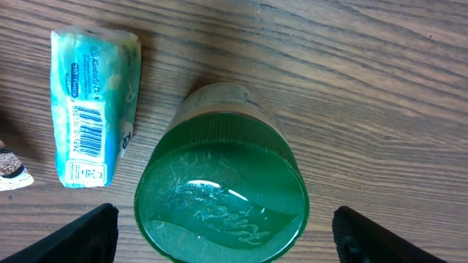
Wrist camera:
From the camera's view, the green lid is on which side of the small teal packet seen at (96, 52): left or right?
right
If your gaze crosses the photo side to side and lands on the green lid earlier than the small teal packet seen at (96, 52), which edge is it heading toward, right or left?
left
